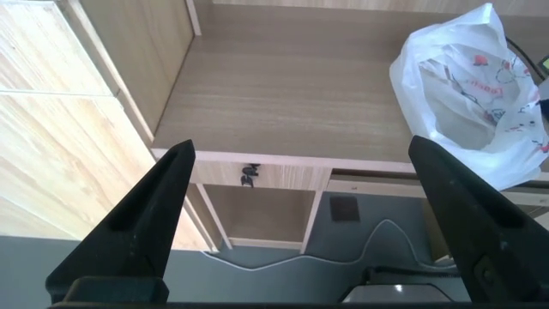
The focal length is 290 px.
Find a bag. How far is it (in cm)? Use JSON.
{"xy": [467, 94], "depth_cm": 55.7}
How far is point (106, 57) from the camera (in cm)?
36.4
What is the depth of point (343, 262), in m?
1.06
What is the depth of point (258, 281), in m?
1.02
